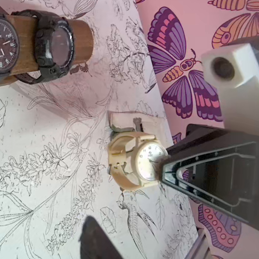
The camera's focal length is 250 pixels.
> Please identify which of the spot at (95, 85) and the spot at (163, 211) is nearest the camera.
the spot at (95, 85)
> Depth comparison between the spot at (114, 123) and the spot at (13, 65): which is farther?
the spot at (114, 123)
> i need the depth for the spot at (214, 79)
27.9 cm
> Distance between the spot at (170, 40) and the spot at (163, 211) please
42.6 cm
